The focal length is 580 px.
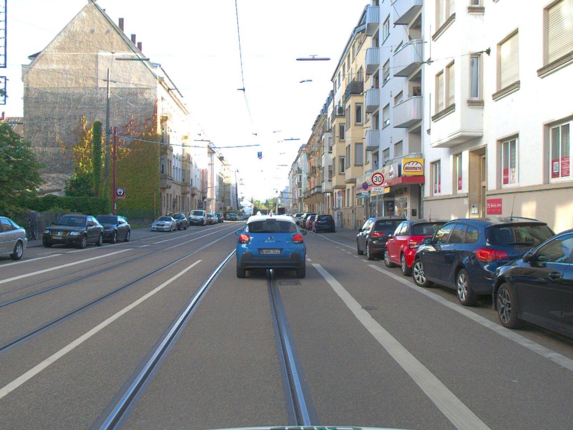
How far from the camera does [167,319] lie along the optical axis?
8.44m

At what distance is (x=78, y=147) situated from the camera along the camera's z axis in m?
63.9

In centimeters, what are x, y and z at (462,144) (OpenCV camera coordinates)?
(708, -271, 2333)

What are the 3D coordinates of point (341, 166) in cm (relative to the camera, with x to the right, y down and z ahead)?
(559, -464, 5857)

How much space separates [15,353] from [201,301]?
424 cm

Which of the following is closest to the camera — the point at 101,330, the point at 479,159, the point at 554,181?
the point at 101,330

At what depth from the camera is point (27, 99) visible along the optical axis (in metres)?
63.7

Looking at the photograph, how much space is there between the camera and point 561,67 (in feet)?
50.1

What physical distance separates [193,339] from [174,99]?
6914cm

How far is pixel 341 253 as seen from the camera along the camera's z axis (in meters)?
22.9

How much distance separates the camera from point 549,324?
7.34 meters

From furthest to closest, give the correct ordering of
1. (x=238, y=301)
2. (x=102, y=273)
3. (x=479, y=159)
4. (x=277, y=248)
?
(x=479, y=159) → (x=102, y=273) → (x=277, y=248) → (x=238, y=301)

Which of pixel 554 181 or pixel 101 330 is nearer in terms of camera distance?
pixel 101 330

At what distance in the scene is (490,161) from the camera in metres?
20.3

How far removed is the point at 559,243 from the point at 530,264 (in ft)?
2.06

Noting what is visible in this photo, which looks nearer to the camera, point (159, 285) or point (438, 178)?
point (159, 285)

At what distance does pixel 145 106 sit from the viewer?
64.1 meters

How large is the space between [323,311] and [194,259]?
35.2ft

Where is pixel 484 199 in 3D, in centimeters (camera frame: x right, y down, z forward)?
(752, -58, 2203)

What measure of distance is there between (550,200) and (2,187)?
24.9 meters

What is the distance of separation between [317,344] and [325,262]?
38.5ft

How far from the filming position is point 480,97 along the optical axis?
21.0 meters
